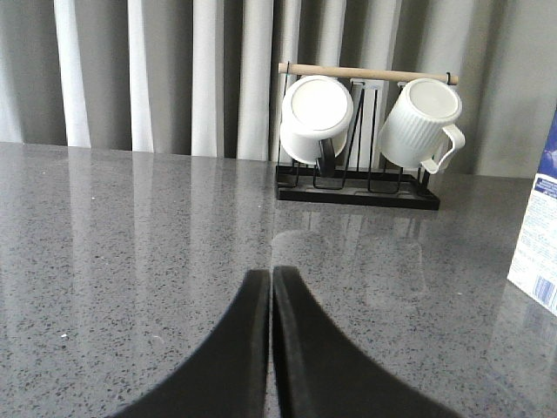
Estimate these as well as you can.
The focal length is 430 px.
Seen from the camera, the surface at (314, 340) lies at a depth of 7.7 centimeters.
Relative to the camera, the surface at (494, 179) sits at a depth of 77.1 centimeters.
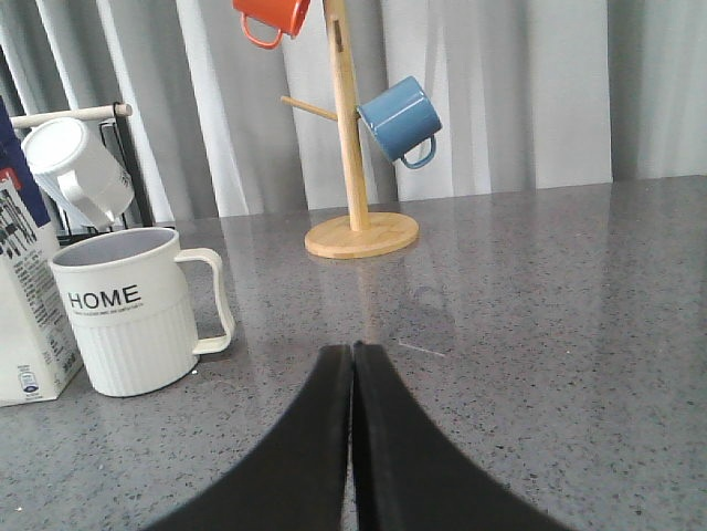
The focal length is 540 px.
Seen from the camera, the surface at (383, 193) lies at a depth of 76.4 centimeters.
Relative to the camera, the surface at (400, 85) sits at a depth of 56.6 centimeters.
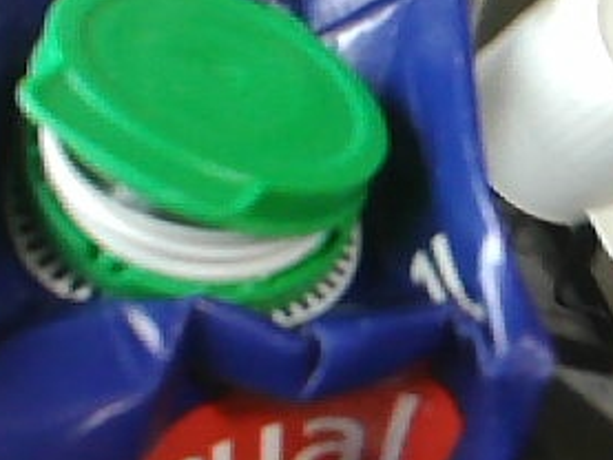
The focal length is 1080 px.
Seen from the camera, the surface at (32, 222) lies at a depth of 7.8 centimeters.
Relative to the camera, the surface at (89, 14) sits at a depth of 8.0 centimeters.
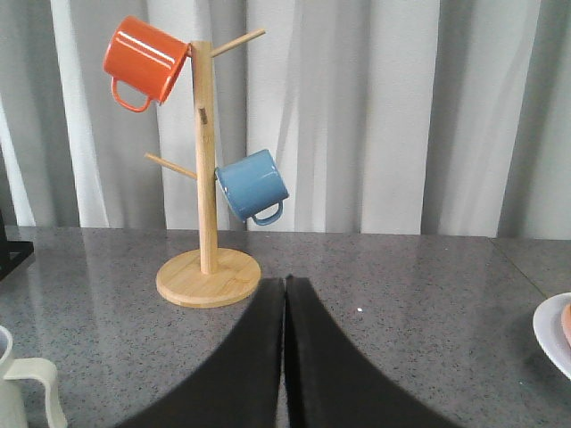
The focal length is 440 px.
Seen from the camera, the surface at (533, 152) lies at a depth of 68.1 centimeters.
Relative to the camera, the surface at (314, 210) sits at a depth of 70.4 centimeters.
